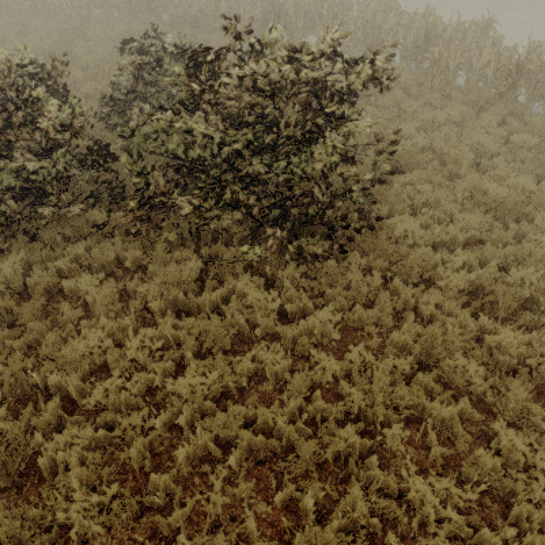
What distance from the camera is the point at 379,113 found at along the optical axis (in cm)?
1215

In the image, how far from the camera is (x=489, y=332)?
6.19 meters

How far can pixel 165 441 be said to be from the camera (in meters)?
5.11

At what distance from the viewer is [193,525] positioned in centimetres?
460

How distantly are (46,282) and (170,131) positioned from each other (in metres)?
3.12

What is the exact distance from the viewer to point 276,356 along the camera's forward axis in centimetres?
577

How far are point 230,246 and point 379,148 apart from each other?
291 centimetres

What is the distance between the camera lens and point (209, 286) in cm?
674

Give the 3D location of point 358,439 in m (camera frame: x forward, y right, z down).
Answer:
(4.92, 0.94, 1.79)

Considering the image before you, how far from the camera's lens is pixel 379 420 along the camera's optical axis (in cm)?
508

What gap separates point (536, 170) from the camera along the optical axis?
936 cm

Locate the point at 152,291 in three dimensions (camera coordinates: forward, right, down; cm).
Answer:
(627, -170, 25)

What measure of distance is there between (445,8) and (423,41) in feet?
53.9

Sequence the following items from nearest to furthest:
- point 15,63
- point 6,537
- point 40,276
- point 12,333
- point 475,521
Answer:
point 6,537, point 475,521, point 12,333, point 40,276, point 15,63

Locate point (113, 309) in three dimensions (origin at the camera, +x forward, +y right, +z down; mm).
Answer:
(6592, -2368, 520)

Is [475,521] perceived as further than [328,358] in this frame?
No

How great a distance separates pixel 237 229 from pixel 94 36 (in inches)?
640

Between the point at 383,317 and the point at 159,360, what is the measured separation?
10.5 feet

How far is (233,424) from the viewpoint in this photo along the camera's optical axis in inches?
198

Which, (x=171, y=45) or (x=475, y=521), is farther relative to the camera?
(x=171, y=45)

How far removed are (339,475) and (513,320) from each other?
3.64 meters

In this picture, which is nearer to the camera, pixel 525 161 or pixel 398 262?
pixel 398 262

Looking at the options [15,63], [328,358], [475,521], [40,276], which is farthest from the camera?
[15,63]
